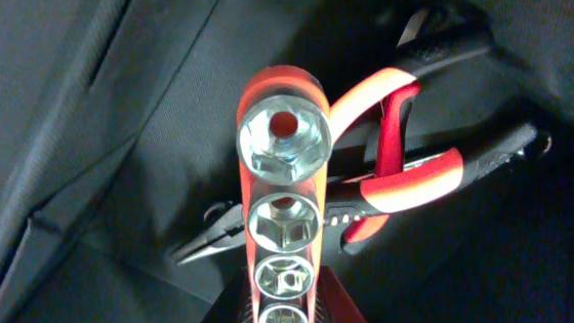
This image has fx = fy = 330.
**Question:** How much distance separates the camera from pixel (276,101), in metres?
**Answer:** About 0.062 metres.

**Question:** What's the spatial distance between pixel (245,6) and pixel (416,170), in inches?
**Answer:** About 3.7 inches.

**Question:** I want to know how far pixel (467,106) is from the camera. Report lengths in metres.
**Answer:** About 0.154 metres.

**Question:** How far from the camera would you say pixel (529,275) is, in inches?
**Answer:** About 5.9 inches.

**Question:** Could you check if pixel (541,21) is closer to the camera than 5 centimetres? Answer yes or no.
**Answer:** No.

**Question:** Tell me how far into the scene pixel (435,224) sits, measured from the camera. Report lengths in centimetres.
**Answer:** About 18.0 centimetres.

